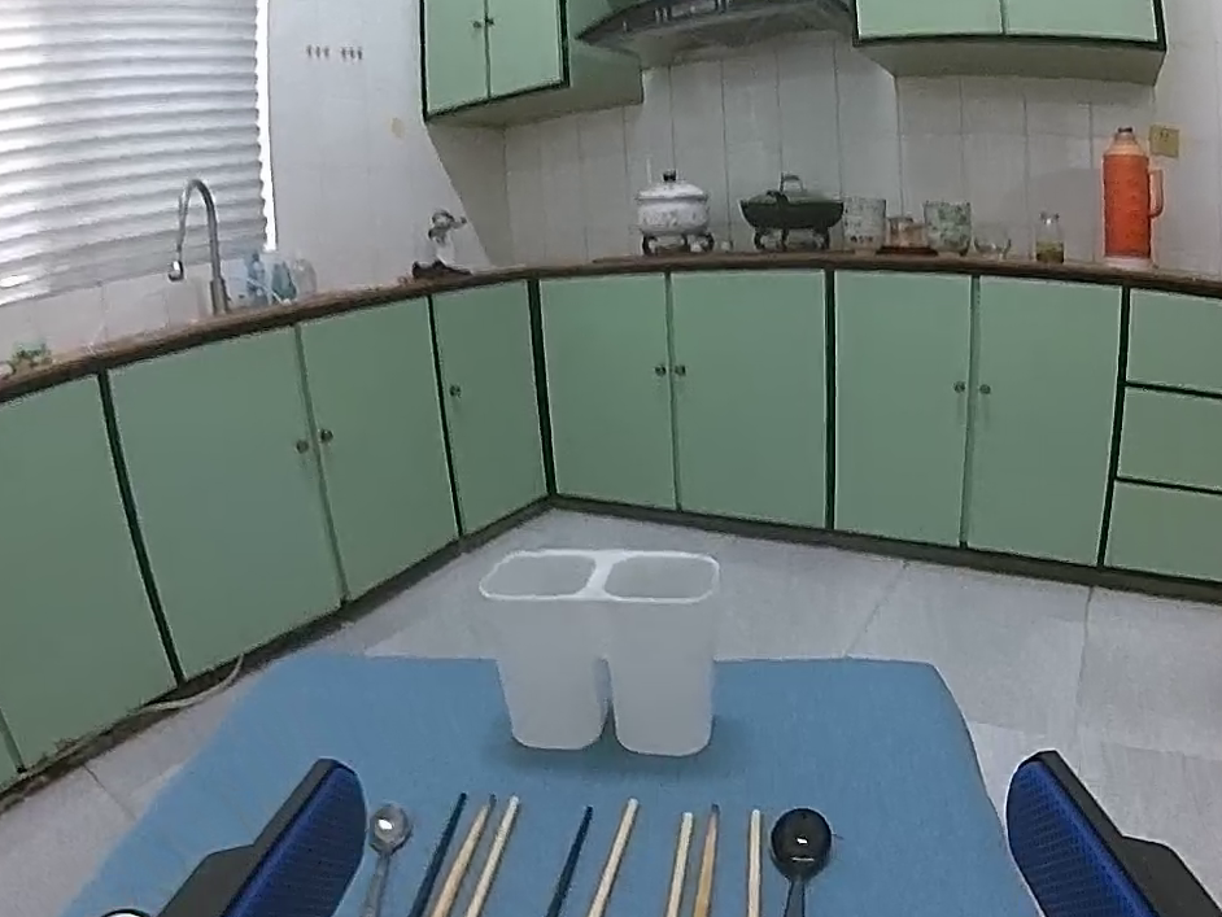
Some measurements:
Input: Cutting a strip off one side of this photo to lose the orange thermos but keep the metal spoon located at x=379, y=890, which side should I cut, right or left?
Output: Right
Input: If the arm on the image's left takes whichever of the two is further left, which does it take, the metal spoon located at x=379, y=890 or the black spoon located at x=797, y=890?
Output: The metal spoon
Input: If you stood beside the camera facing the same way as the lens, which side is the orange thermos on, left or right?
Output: Right
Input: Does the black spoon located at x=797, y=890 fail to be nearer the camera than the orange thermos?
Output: No
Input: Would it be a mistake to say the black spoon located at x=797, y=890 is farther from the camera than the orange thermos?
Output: Yes
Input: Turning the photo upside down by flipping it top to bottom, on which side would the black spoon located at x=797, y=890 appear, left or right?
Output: Right
